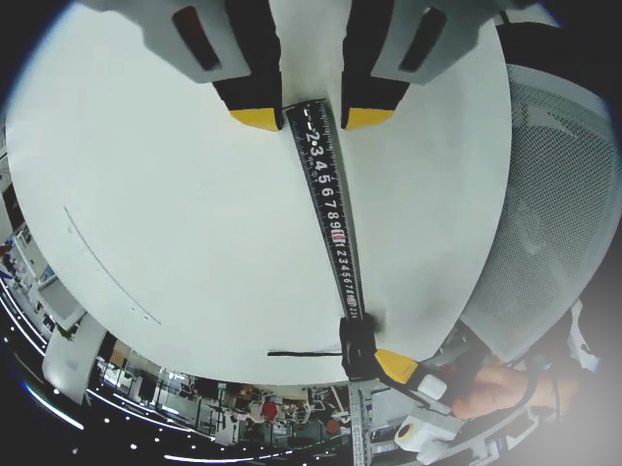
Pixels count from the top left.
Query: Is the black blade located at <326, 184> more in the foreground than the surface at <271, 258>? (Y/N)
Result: Y.
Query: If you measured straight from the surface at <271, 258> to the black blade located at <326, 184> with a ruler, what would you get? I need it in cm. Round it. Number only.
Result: 9
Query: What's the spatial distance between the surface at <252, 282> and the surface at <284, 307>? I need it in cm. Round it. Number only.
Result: 6
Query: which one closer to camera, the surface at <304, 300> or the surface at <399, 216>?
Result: surface at <399, 216>
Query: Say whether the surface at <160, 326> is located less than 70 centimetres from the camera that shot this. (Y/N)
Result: Y.
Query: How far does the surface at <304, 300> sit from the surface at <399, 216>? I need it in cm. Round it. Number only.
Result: 14
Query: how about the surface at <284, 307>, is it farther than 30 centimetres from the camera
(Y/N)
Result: N.
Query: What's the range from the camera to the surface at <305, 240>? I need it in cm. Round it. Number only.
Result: 18
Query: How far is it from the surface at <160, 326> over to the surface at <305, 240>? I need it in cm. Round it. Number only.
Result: 39
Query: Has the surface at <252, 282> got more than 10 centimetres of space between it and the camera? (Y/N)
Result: Y.
